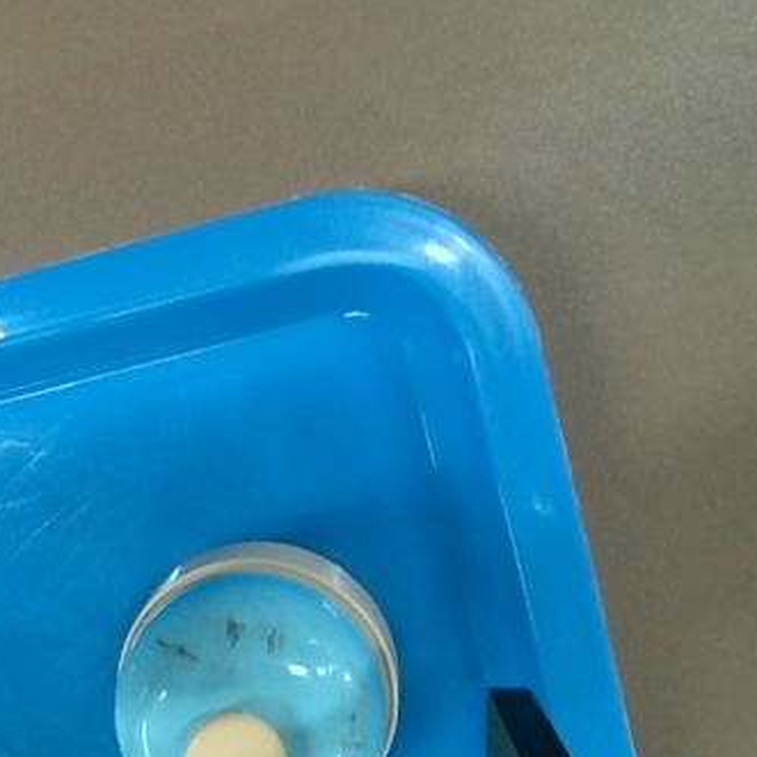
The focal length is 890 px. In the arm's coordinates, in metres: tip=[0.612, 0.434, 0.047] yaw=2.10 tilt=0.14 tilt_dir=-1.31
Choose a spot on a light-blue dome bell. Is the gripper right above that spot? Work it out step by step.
Light-blue dome bell: at (257, 691)
Where the gripper would land: (234, 688)
Offset right in the picture: about 0.004 m
Offset up in the picture: about 0.000 m
Picture right, in the arm's axes = (cos(yaw), sin(yaw)) = (cos(2.10), sin(2.10)) = (-0.505, 0.863)
Picture up, in the arm's axes = (-sin(yaw), cos(yaw)) = (-0.863, -0.505)
Move = offset right * picture right + offset up * picture up = 0.004 * (-0.505, 0.863) + 0.000 * (-0.863, -0.505) = (-0.002, 0.003) m
New position = tip + move = (0.612, 0.434) + (-0.002, 0.003) = (0.610, 0.437) m
Length of the move = sqrt((-0.002)^2 + 0.003^2) = 0.004 m
Lined up (within 0.02 m)? 0.004 < 0.02, so yes
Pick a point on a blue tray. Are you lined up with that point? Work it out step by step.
Blue tray: at (5, 472)
Where the gripper would land: (234, 688)
Offset right in the picture: about -0.061 m
Offset up in the picture: about 0.036 m
Picture right, in the arm's axes = (cos(yaw), sin(yaw)) = (cos(2.10), sin(2.10)) = (-0.505, 0.863)
Picture up, in the arm's axes = (-sin(yaw), cos(yaw)) = (-0.863, -0.505)
Move = offset right * picture right + offset up * picture up = -0.061 * (-0.505, 0.863) + 0.036 * (-0.863, -0.505) = (0.000, -0.071) m
New position = tip + move = (0.612, 0.434) + (0.000, -0.071) = (0.612, 0.363) m
Length of the move = sqrt(0.000^2 + (-0.071)^2) = 0.071 m
Lined up (within 0.02 m)? 0.071 >= 0.02, so no
